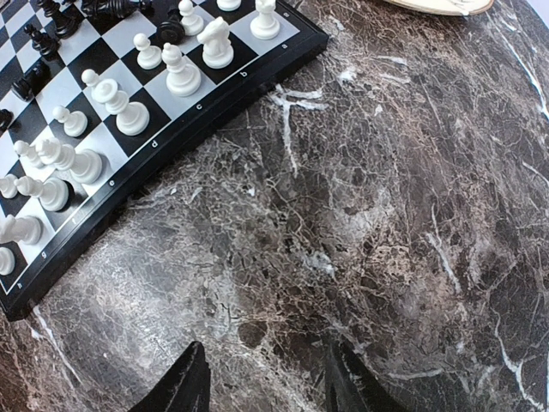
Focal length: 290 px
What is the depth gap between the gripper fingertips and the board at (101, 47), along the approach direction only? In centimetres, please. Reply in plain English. The axial distance from the jaws to the board at (101, 47) is 12.5 centimetres.
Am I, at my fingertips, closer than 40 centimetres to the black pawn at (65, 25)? Yes.
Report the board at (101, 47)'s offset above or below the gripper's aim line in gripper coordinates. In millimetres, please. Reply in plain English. The up/down offset of the board at (101, 47) from the tool axis, in the gripper's own frame, is 116 millimetres up.
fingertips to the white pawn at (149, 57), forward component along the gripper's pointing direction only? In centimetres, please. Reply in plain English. The approach depth from the fingertips to the white pawn at (149, 57) is about 11.0 centimetres.
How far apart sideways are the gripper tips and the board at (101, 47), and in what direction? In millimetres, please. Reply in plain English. The sideways correction needed to align the end effector with the board at (101, 47) is 112 millimetres to the left.
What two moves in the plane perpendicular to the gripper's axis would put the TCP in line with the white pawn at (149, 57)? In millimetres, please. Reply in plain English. The in-plane displacement from the gripper axis to the white pawn at (149, 57) amounts to 70 millimetres to the left and 102 millimetres up.
